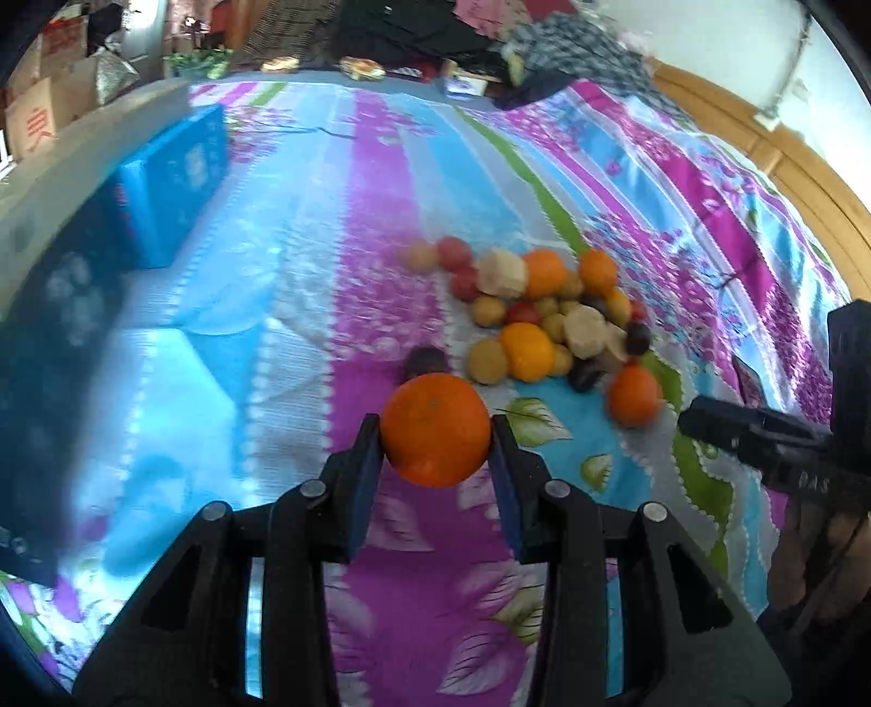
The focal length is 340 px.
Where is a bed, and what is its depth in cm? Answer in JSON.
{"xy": [305, 305], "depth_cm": 17.8}
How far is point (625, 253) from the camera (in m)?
0.345
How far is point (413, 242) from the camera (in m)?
0.244
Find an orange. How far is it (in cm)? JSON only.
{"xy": [436, 428], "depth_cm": 9.9}
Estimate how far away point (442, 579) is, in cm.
11.5
